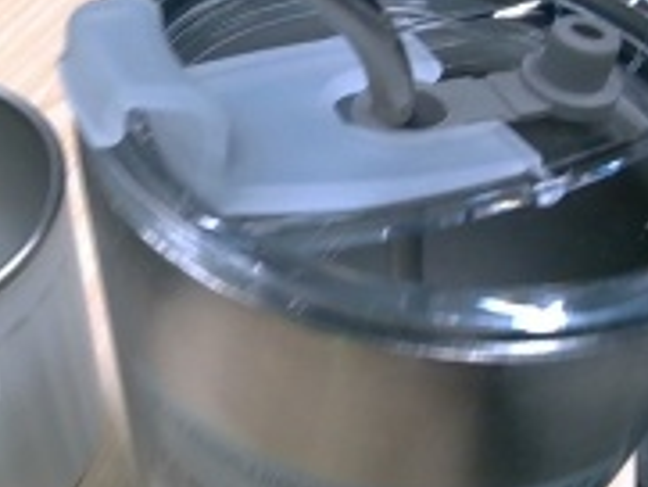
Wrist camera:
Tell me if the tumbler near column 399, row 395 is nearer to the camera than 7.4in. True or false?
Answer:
True.
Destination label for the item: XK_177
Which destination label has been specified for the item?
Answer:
XK_177
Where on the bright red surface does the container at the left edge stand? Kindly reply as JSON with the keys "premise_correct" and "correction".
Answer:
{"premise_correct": false, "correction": "The surface is not bright red; it is a light tan with a wood-like grain."}
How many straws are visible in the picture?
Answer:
One straw is visible.
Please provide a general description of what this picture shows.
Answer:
The picture is a close view of a metal tumbler with a clear lid and a straw, standing on a light wooden surface beside another metal container.
